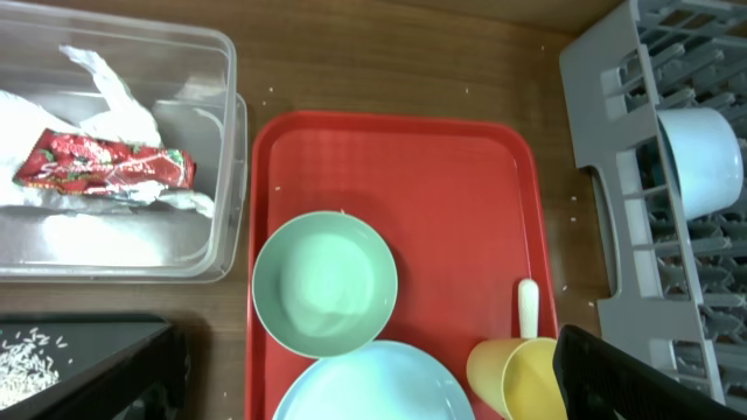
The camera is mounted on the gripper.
**Question:** What lateral correction lines the TCP up with the cup at pixel (x=698, y=133)? Report lengths in centimetres.
**Answer:** right 29 centimetres

**Question:** Along the approach direction, how far is the cup at pixel (x=698, y=133) past the fingertips? Report lengths in centimetres.
**Answer:** 26 centimetres

